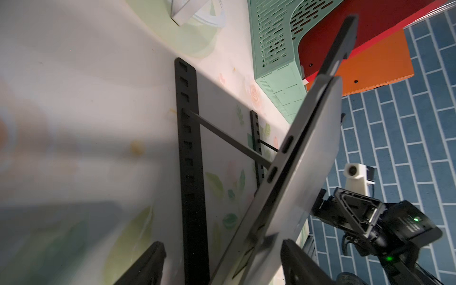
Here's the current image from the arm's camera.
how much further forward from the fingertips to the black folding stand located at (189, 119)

The black folding stand located at (189, 119) is 4.5 in ahead.

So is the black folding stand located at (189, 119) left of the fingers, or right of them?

Pretty sure it's left.

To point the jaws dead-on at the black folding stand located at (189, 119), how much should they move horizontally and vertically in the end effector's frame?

The in-plane displacement from the gripper axis to the black folding stand located at (189, 119) amounts to 1.5 in to the left and 1.5 in up.

